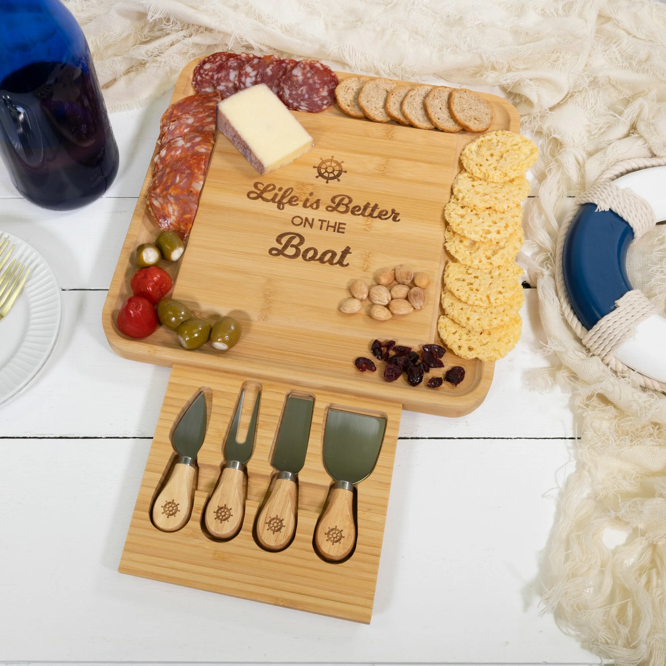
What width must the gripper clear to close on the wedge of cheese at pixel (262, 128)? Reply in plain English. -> For the wedge of cheese at pixel (262, 128), the width is 5.9 cm.
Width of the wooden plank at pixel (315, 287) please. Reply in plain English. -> The physical width of the wooden plank at pixel (315, 287) comes out to 33.1 cm.
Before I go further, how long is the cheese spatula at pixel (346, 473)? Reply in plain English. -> Tip to tip, the cheese spatula at pixel (346, 473) measures about 11.9 cm.
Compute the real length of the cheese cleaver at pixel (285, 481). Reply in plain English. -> At its longest, the cheese cleaver at pixel (285, 481) measures roughly 12.2 cm.
